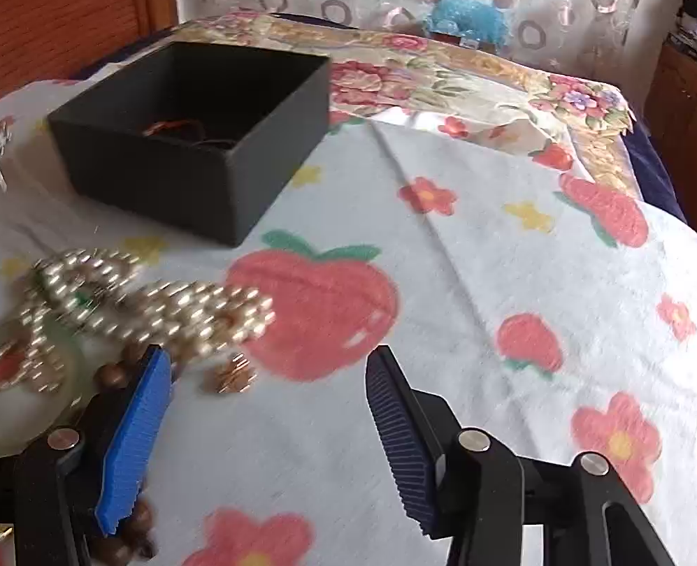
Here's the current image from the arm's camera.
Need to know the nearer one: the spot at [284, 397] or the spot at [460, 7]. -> The spot at [284, 397].
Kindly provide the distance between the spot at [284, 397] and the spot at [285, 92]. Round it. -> Approximately 19 cm.
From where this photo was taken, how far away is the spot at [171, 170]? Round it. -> Approximately 18 cm.
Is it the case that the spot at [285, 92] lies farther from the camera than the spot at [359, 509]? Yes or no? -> Yes.
